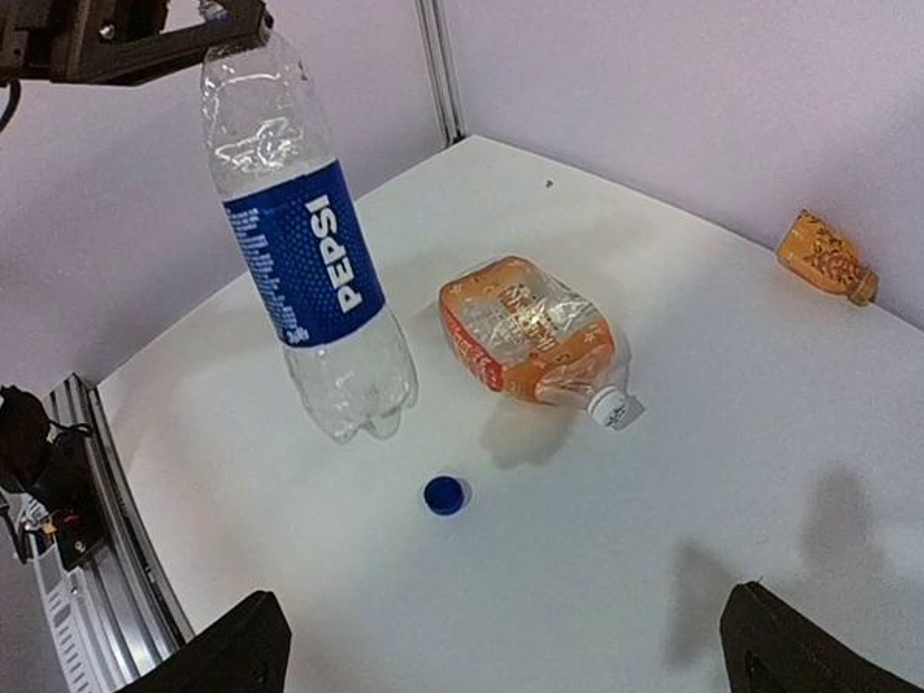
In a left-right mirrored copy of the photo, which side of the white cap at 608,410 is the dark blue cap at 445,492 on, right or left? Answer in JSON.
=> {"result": "right"}
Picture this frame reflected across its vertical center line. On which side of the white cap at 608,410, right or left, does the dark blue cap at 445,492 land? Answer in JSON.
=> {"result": "right"}
